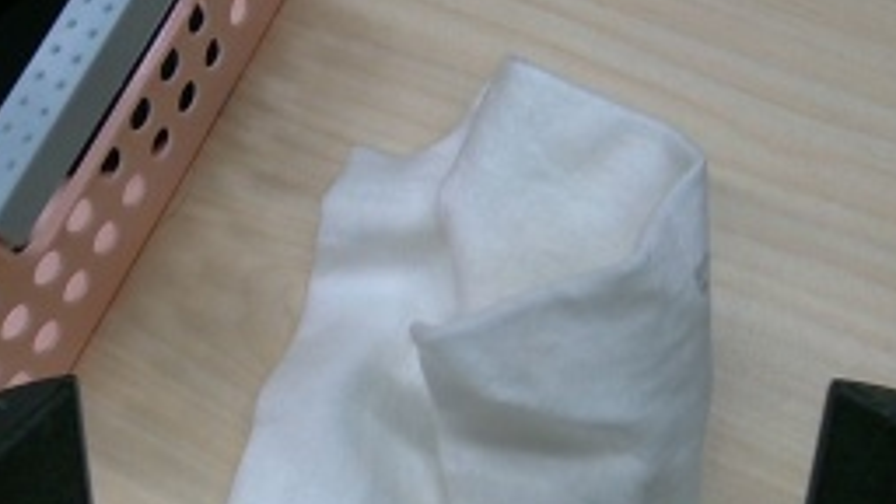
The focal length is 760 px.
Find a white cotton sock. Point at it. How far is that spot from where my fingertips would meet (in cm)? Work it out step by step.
Where the fingertips would meet: at (440, 400), depth ≈ 11.2 cm
White cotton sock: at (435, 474), depth ≈ 19.9 cm
Ahead = object depth − fingertip depth = 19.9 − 11.2 = 8.7 cm
Right of the fingertips ≈ 0.6 cm
Down from the fingertips ≈ 2.4 cm
Straight-line distance = √(ahead² + right² + down²) = √(8.7² + 0.6² + 2.4²) = 9.0 cm
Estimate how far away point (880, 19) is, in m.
0.22
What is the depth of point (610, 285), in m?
0.15
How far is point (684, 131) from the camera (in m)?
0.22
